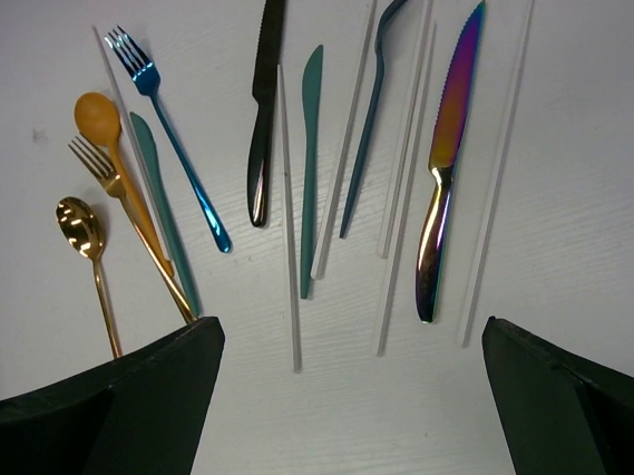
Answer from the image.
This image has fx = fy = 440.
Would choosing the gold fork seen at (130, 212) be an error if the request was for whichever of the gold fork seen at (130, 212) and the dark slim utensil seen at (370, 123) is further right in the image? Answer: yes
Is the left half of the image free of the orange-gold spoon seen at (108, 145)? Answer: no
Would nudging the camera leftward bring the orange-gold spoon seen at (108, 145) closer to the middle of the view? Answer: yes
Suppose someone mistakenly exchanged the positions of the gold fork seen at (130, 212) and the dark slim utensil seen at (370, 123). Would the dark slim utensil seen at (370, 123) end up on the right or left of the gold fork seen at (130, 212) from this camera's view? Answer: left
